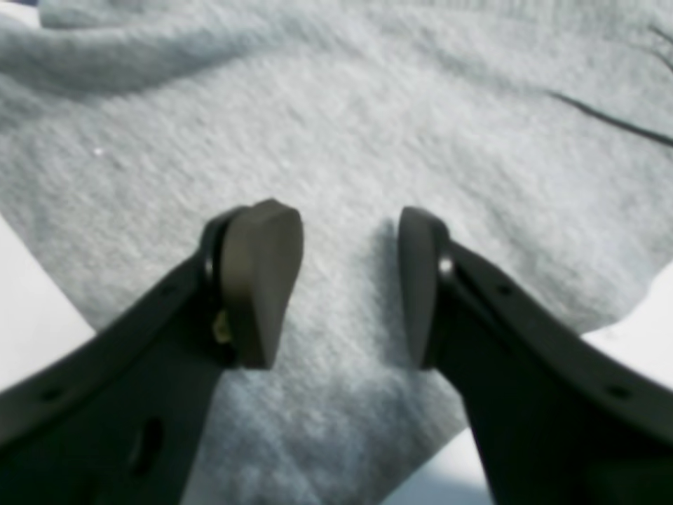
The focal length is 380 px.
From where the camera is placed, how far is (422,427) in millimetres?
117

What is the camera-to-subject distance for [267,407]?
0.371 ft

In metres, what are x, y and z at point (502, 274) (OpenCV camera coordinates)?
(0.035, 0.005, 0.081)

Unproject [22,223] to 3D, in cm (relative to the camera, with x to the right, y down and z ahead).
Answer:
(-8.9, -0.8, 10.9)

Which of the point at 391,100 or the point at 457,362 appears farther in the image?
the point at 391,100

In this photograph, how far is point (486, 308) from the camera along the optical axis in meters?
0.073

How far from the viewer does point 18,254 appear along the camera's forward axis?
0.355 feet

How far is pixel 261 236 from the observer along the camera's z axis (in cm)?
8.3

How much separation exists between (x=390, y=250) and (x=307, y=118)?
0.048m

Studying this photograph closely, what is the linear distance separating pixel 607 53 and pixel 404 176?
79mm

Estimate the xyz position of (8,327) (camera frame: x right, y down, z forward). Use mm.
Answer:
(-93, 21, 109)

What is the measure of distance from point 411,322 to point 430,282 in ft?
0.057

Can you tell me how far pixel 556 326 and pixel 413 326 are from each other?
0.036 metres

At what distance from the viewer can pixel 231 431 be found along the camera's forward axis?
0.113m

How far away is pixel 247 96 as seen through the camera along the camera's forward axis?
117mm

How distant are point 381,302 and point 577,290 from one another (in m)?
0.062

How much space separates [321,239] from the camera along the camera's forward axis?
4.70 inches

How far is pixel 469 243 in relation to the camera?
4.87 inches

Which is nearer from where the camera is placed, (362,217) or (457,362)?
(457,362)

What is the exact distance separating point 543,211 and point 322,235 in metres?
0.070
